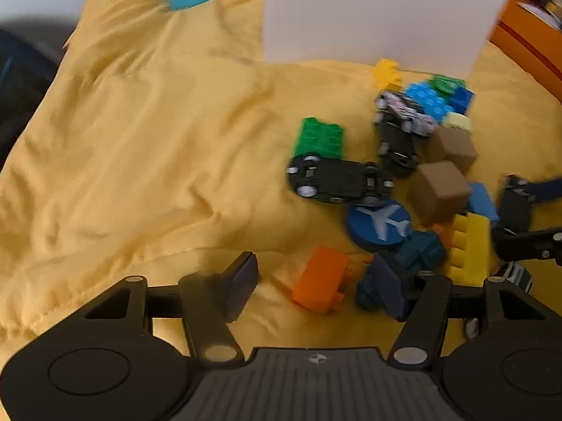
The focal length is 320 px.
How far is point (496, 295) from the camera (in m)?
0.08
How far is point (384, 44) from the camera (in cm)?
28.9
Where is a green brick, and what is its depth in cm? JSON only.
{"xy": [319, 137], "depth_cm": 21.4}
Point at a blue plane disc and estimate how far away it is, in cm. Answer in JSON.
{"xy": [379, 221], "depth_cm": 19.1}
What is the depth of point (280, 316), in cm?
15.3
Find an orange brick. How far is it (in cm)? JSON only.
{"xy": [321, 285], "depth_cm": 15.7}
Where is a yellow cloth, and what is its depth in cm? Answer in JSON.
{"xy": [142, 156], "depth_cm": 20.0}
